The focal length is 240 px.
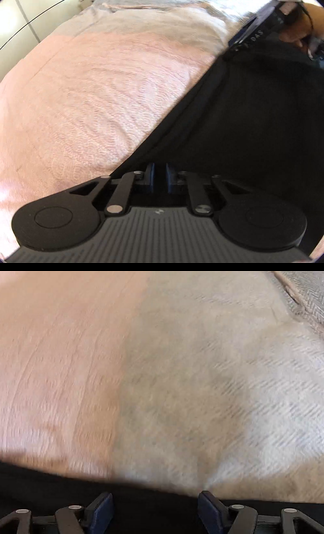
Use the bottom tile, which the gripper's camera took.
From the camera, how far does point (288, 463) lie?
146 millimetres

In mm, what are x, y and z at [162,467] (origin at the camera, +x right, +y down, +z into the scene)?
(0, 41, 148)

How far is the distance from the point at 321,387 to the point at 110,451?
189mm

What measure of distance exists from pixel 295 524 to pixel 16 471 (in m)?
0.17

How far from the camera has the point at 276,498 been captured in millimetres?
134

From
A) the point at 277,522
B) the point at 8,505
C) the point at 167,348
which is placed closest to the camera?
the point at 277,522

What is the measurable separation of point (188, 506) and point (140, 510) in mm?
28

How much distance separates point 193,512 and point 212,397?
0.285 feet

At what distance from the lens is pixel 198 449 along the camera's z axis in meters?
0.15

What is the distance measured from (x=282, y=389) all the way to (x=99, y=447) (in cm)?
14.9

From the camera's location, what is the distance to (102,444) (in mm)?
157

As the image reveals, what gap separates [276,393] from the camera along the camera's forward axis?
0.578ft

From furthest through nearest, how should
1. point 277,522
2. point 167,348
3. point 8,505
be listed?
point 167,348
point 8,505
point 277,522

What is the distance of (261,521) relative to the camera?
0.260 ft

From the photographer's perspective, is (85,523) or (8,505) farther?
(8,505)

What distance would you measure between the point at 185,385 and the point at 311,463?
0.11 m

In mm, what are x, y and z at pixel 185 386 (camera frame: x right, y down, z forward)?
(18, -12, 185)

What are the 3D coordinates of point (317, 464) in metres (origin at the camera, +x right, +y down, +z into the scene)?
(0.115, 0.041, 0.144)

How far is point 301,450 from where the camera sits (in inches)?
5.93

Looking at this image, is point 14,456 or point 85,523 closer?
point 85,523

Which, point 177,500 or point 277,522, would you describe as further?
point 177,500

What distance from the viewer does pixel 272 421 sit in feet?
0.53

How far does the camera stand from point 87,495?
130 millimetres
